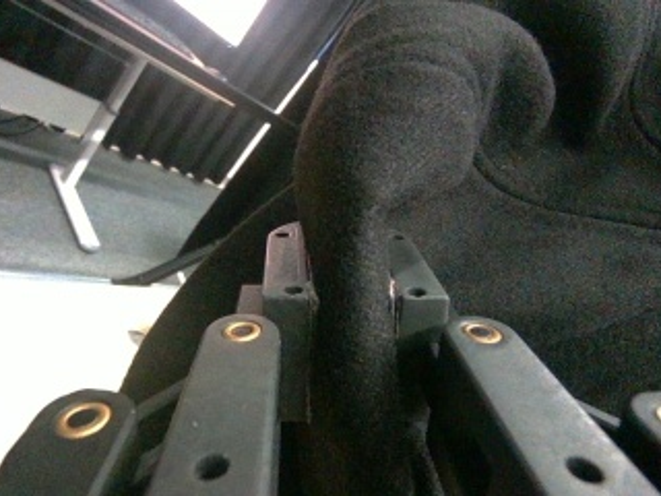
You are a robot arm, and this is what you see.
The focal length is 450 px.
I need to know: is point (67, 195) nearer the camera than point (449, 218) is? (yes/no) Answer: No
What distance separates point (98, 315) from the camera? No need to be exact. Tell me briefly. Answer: The camera is separated from point (98, 315) by 50 cm.
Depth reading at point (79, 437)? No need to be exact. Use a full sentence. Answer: The distance between the camera and point (79, 437) comes out to 5 cm.
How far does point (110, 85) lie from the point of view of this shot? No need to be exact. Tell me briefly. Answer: The camera sees point (110, 85) at a depth of 183 cm.
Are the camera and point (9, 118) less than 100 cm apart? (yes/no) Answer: No
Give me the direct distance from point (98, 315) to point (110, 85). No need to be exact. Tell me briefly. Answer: From point (98, 315) to point (110, 85) it is 168 cm.
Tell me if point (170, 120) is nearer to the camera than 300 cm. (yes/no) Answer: Yes
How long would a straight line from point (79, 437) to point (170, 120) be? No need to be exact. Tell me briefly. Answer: As the crow flies, point (79, 437) to point (170, 120) is 244 cm.
